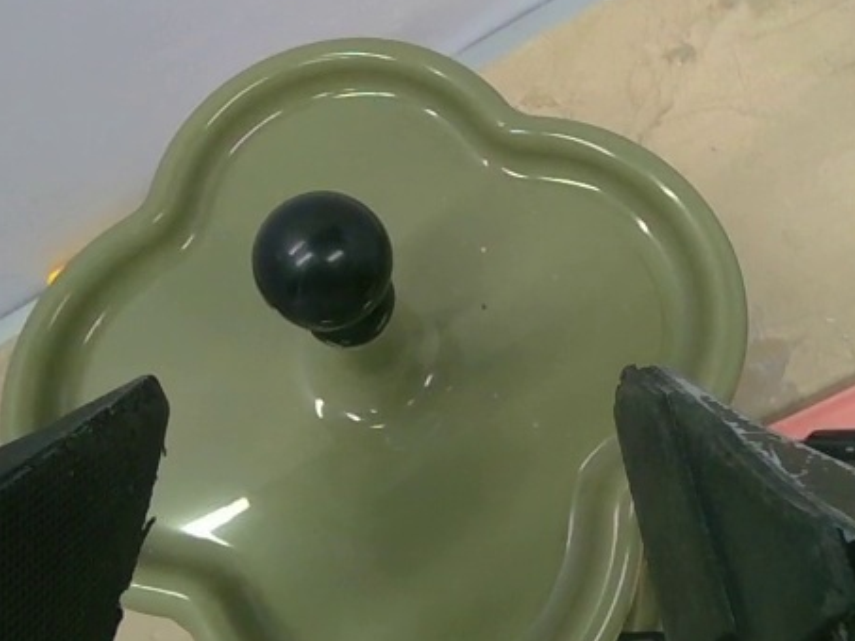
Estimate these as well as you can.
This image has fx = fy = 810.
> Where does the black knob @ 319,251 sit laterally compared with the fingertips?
2 cm left.
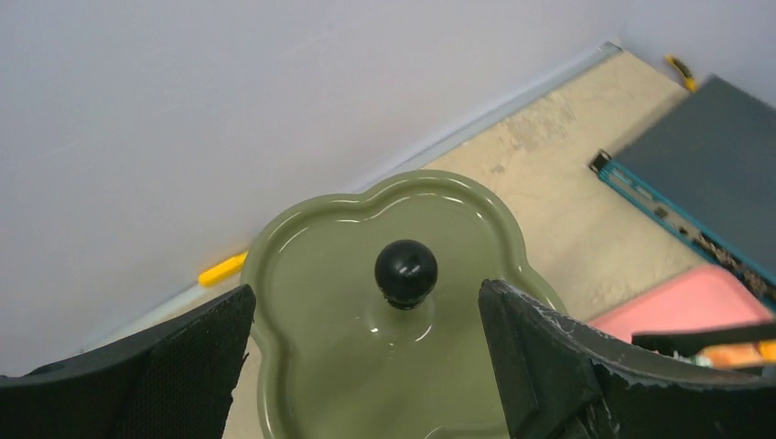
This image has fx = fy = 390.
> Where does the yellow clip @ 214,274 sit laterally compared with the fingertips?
23 cm left.
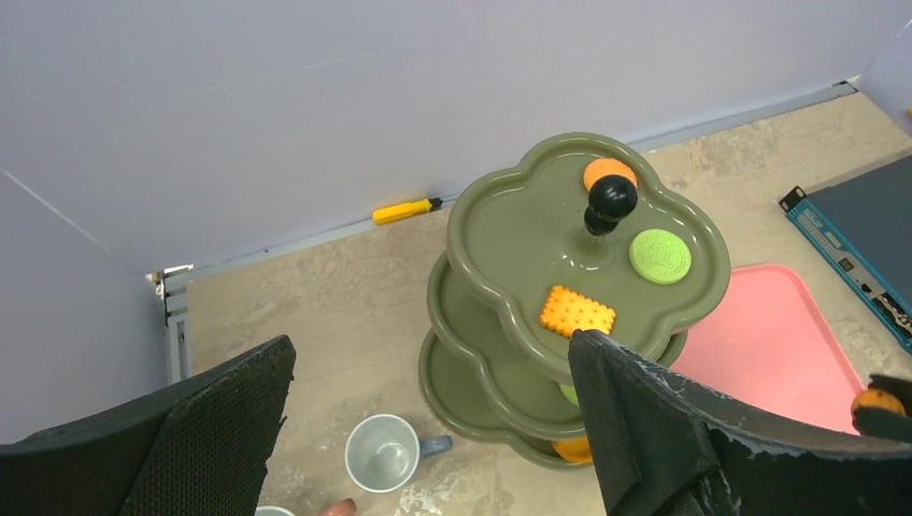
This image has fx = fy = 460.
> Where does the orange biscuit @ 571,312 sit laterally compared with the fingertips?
8 cm right.
